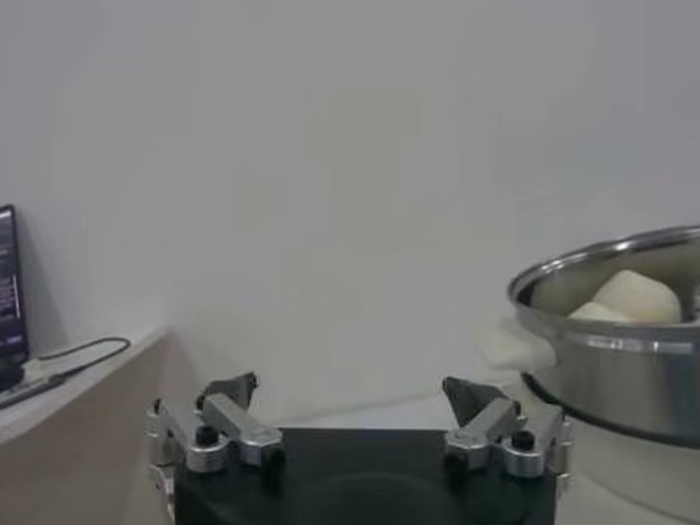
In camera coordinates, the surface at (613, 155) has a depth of 0.67 m.
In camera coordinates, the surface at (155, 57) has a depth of 0.74 m.
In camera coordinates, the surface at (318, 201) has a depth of 0.73 m.
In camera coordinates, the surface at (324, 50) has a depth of 0.71 m.
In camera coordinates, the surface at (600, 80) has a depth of 0.67 m.
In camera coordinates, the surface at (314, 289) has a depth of 0.75 m.
